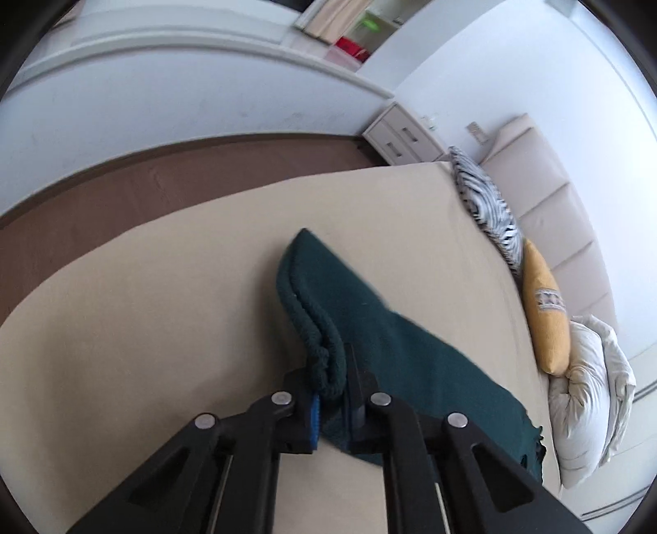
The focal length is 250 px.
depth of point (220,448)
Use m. 0.059
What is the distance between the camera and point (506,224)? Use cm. 52.4
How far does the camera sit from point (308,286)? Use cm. 13.7
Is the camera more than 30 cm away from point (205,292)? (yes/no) no
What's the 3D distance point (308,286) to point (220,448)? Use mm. 94
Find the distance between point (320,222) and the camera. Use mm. 184
